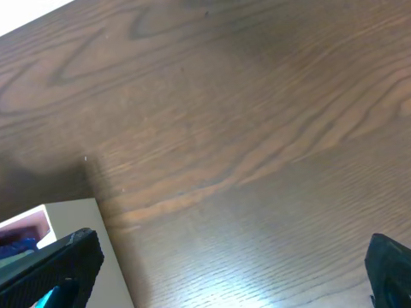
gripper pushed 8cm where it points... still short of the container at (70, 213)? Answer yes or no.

yes

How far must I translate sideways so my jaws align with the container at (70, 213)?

18.7cm left

